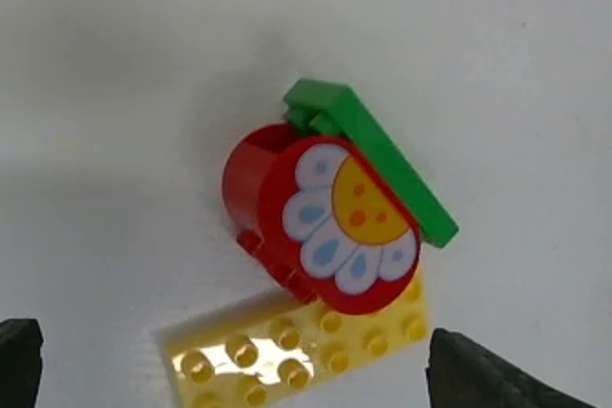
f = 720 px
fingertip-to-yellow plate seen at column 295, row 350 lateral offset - Right: 1.8 cm
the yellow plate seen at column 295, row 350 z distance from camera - 24.7 cm
